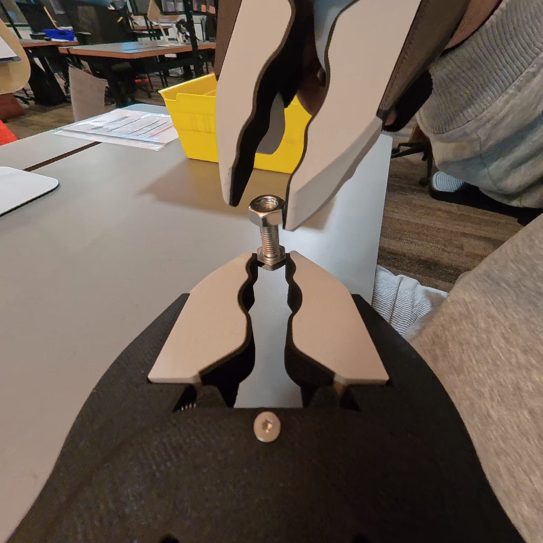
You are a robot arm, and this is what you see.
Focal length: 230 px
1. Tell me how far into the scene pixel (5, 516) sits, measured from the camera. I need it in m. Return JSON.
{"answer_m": 0.123}
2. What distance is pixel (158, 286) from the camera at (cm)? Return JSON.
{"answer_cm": 23.0}
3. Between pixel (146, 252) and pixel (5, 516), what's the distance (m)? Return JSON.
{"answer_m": 0.209}
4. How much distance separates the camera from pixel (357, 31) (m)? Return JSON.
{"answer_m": 0.082}
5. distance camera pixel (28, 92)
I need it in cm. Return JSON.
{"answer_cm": 370.2}
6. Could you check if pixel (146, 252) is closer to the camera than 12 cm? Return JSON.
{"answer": false}
